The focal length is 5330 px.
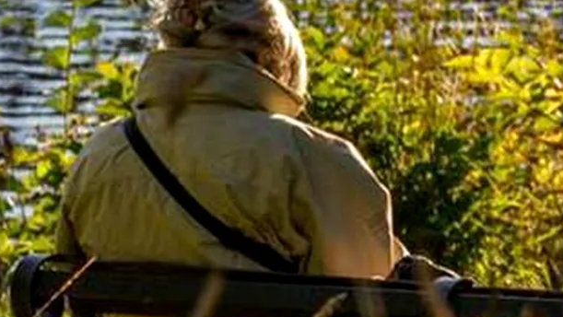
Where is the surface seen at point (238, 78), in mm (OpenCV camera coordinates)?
(-69, -127, 8502)

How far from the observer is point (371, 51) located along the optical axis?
1831 cm

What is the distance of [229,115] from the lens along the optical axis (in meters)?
8.45

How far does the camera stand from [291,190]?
8.31 metres

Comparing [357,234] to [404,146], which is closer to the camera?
[357,234]

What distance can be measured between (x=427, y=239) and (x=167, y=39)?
6172 mm

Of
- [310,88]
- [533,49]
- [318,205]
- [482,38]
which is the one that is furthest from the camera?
[482,38]

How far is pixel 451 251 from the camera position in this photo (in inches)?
627

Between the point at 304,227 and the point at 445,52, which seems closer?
the point at 304,227

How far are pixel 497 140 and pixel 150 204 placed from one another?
864 centimetres

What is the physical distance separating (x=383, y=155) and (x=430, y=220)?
1.54ft

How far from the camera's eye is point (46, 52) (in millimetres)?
14558

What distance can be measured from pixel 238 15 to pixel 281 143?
0.73 m

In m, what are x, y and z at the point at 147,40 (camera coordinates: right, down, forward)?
(-0.57, -0.50, 22.74)

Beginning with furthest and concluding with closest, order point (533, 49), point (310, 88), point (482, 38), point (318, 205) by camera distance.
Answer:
point (482, 38) > point (533, 49) > point (310, 88) > point (318, 205)

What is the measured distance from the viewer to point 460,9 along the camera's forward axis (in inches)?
855

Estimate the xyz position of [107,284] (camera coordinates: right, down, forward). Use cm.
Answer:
(-24, 17, 731)

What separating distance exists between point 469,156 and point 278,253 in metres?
7.79

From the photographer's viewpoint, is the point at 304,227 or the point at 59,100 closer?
the point at 304,227

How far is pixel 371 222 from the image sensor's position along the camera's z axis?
8.35 m

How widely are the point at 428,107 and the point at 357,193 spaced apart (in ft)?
32.1

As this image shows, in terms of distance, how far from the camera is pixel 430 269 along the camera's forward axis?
290 inches

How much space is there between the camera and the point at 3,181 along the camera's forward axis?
10.00 metres
